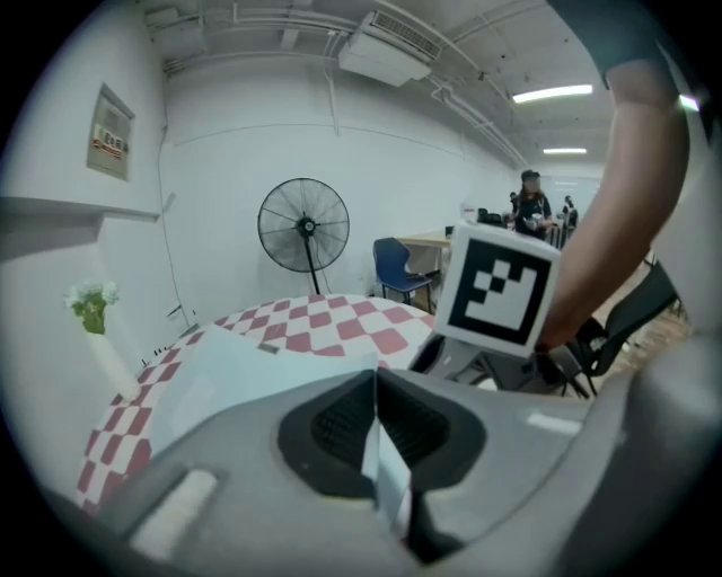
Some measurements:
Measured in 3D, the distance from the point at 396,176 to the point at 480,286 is 7.6ft.
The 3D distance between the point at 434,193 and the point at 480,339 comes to 9.3ft.
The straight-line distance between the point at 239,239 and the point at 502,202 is 19.1ft.
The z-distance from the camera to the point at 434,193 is 7.7ft.
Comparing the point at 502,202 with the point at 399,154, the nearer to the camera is the point at 399,154.
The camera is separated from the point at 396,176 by 6.3ft.
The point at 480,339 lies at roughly 0.3ft from the camera.
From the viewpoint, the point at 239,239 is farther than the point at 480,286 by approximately 3.9ft.
